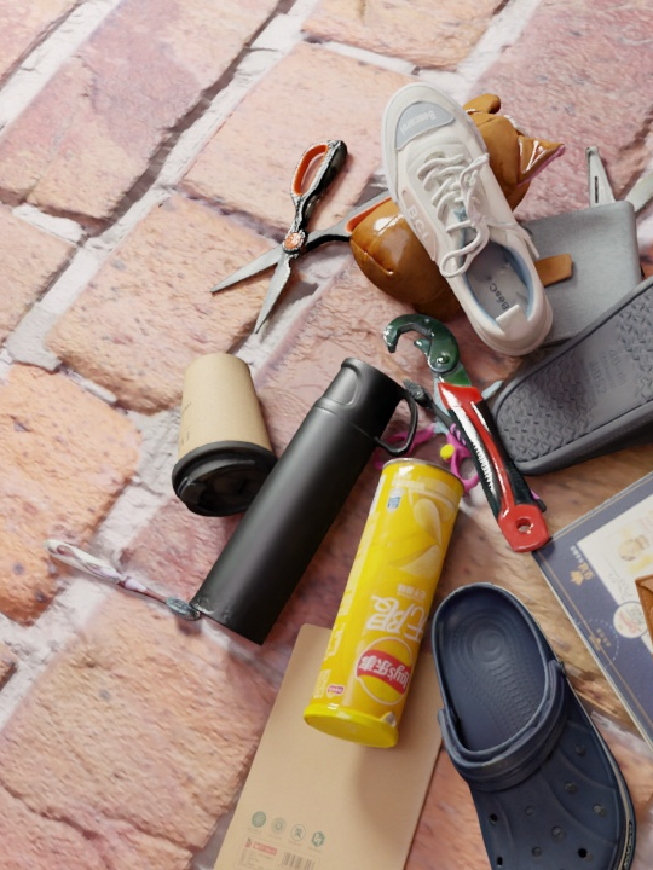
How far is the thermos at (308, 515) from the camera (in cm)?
91.5
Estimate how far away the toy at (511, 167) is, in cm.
98.5
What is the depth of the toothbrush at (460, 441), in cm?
91.1
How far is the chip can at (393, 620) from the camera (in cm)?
85.2
